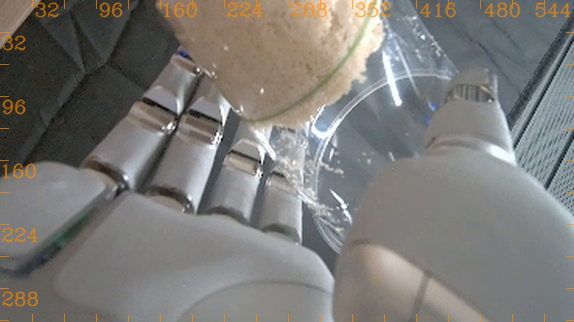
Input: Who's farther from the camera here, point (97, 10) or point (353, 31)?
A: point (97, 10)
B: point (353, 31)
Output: A
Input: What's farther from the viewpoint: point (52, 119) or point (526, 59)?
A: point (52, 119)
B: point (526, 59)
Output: B
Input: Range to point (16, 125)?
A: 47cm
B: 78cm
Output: A
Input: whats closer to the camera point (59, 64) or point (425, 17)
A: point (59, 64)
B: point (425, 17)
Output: A
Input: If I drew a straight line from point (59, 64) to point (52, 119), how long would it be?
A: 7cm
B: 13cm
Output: A
